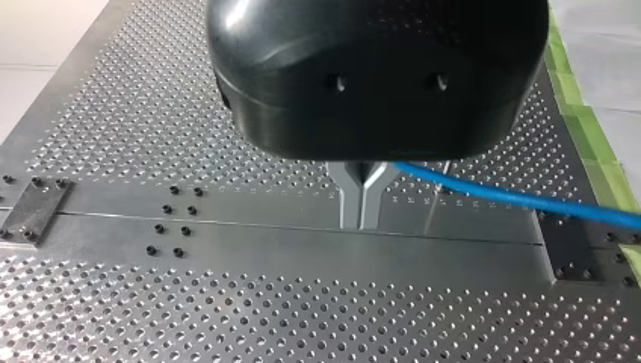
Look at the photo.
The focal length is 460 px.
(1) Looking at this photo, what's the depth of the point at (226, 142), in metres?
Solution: 0.636 m.
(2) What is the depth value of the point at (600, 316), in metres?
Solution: 0.478 m.
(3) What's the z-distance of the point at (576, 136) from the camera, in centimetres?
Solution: 65.8 cm.
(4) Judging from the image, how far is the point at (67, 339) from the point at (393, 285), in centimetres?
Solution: 33.4 cm.
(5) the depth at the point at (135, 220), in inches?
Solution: 21.5 in.
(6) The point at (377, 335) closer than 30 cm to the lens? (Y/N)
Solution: N.
